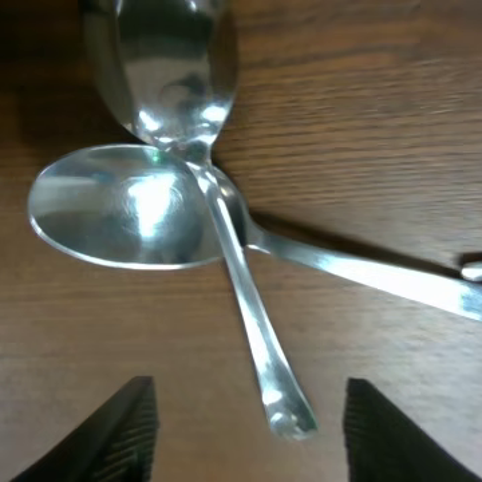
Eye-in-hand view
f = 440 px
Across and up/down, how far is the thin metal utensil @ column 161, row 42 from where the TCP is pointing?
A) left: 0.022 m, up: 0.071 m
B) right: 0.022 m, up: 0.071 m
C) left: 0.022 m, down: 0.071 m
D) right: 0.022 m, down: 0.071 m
A)
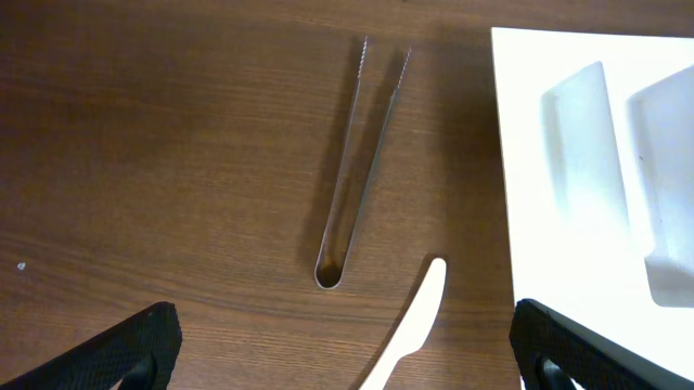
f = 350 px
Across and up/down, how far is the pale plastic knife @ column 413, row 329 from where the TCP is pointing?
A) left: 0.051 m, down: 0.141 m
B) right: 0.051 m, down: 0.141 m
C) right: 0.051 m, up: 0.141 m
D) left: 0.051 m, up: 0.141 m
B)
